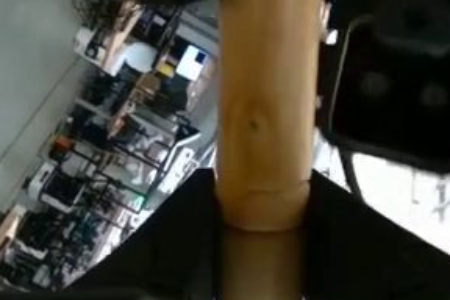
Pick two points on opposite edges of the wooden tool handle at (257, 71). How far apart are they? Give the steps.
Physical span: about 1.6 cm
Edge pixels: (222, 71), (315, 73)
Span in the image = sqrt((315 - 222)^2 + (73 - 71)^2) = 93 px
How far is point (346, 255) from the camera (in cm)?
7.1
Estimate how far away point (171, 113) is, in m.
6.443
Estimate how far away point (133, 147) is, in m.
6.592
